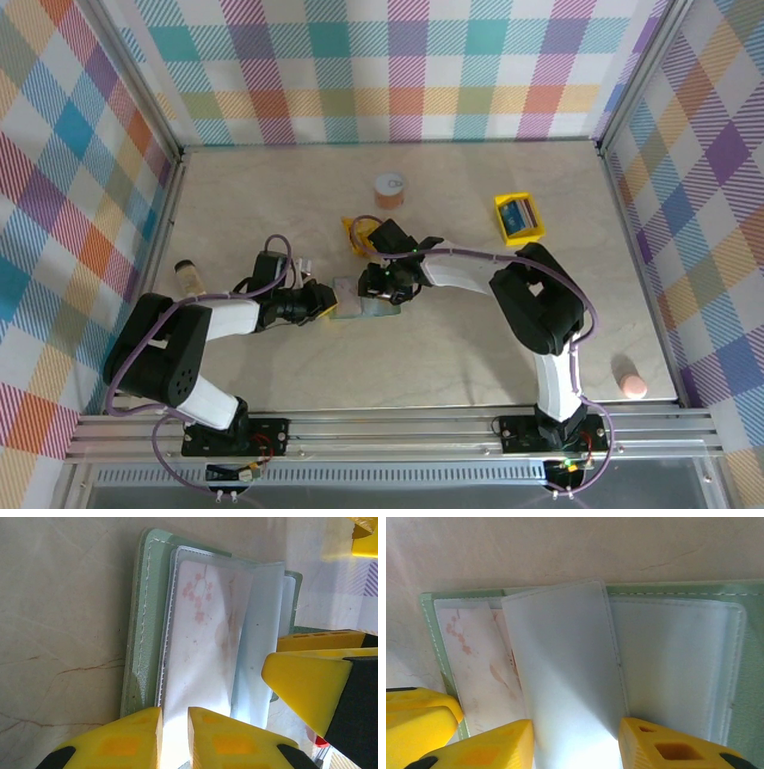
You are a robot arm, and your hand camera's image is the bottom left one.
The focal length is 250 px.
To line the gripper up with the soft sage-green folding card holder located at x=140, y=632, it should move 1 cm to the left and 4 cm up.
